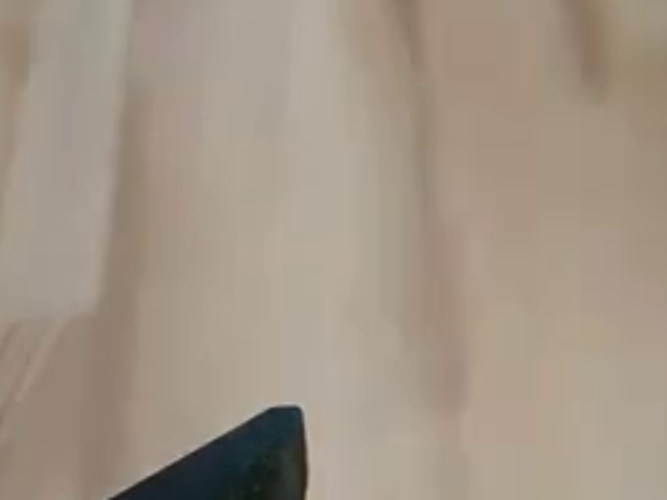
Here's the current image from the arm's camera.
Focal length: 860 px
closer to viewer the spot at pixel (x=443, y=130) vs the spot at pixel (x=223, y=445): spot at pixel (x=223, y=445)
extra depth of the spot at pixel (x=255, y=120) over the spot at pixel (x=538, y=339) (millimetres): 80
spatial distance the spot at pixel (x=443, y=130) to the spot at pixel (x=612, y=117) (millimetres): 74
